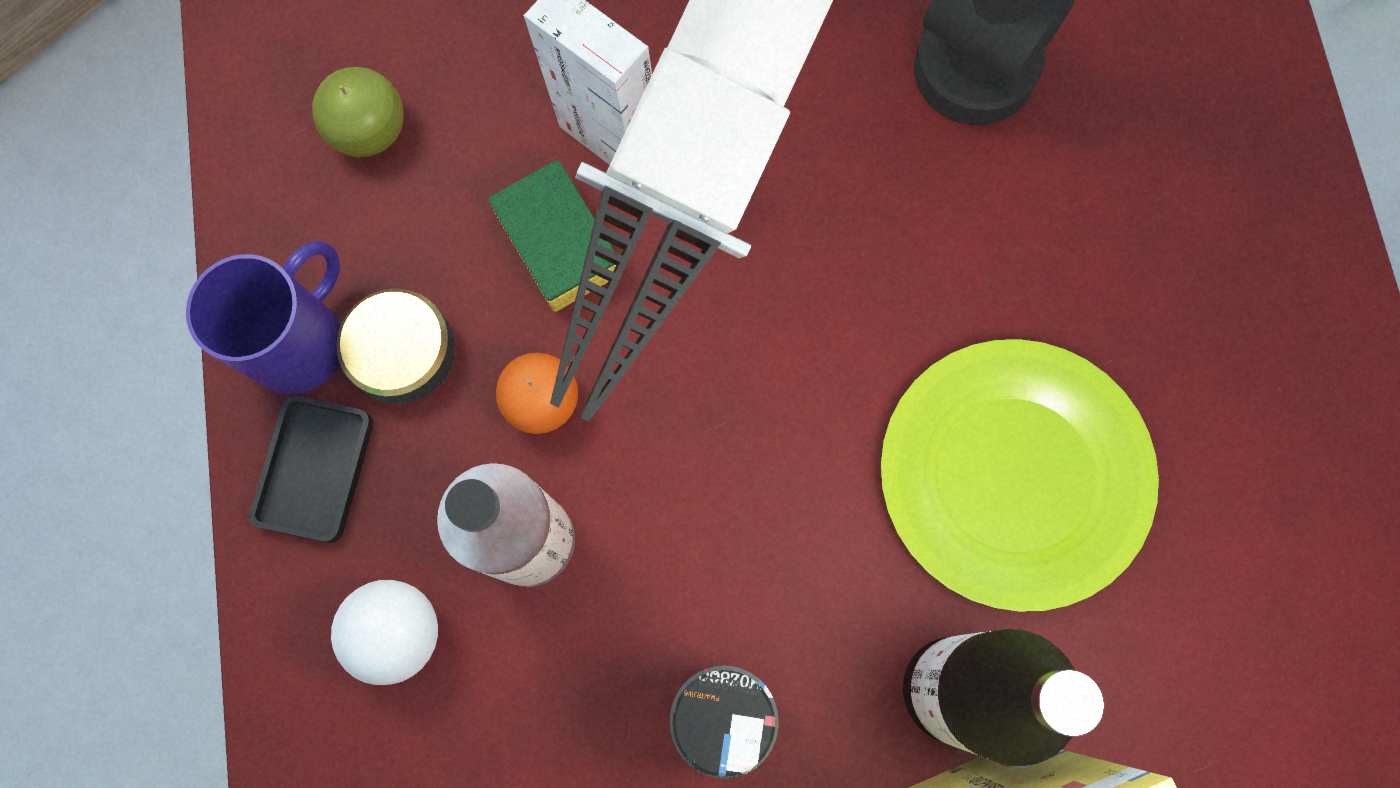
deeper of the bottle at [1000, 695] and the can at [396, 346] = the can
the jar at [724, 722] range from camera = 71.5 centimetres
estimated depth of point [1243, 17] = 96.5 centimetres
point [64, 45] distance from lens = 205.6 centimetres
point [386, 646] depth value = 80.0 centimetres
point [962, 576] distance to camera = 85.5 centimetres
